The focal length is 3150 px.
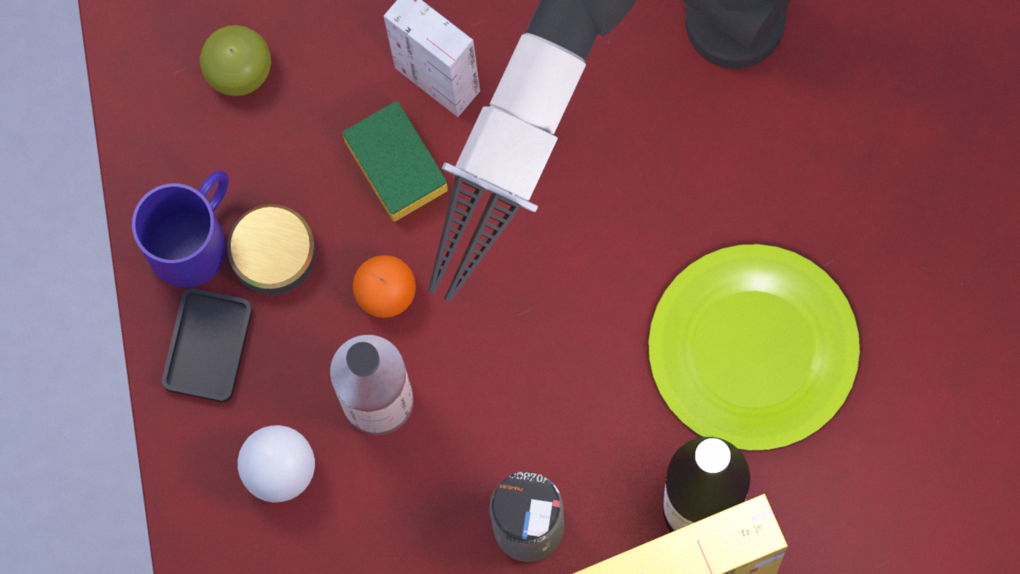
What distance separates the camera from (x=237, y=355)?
10.081 ft

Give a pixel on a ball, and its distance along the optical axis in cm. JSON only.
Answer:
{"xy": [276, 463], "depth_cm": 298.6}

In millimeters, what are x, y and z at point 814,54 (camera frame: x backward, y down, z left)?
(-3138, -232, -304)

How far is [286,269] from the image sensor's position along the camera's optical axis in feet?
10.064

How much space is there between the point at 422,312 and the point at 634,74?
321mm

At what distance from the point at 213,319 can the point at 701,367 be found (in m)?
0.480

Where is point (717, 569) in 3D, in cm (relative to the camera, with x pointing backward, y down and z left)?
(-272.2, 24.4, -17.9)

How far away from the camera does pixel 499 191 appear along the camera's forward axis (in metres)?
2.737

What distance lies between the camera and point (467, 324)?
308.6 cm

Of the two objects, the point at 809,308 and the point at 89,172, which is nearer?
the point at 809,308

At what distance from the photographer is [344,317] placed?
3.091m

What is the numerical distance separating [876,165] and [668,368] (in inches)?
11.51

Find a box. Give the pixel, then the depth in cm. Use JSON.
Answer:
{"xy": [433, 54], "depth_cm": 297.2}

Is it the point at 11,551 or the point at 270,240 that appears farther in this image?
the point at 11,551

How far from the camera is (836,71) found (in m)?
3.134

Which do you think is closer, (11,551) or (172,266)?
(172,266)

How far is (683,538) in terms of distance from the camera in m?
2.729

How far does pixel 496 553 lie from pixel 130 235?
0.483 m

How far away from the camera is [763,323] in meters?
3.074
